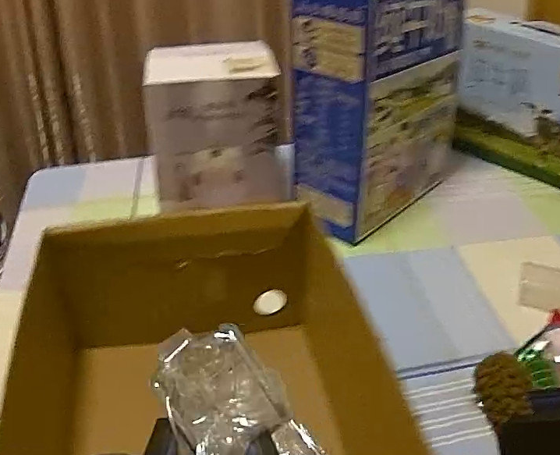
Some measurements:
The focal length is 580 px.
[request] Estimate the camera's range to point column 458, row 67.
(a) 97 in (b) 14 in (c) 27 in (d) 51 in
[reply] (c) 27 in
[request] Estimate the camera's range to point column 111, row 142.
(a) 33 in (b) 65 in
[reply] (b) 65 in
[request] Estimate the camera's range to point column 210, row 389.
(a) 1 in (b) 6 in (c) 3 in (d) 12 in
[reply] (b) 6 in
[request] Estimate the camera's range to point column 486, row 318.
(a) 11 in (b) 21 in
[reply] (b) 21 in
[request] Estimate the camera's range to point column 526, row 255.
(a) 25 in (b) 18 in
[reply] (a) 25 in
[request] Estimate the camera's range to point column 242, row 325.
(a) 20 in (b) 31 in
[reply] (a) 20 in
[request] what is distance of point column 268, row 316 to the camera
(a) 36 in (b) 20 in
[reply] (b) 20 in
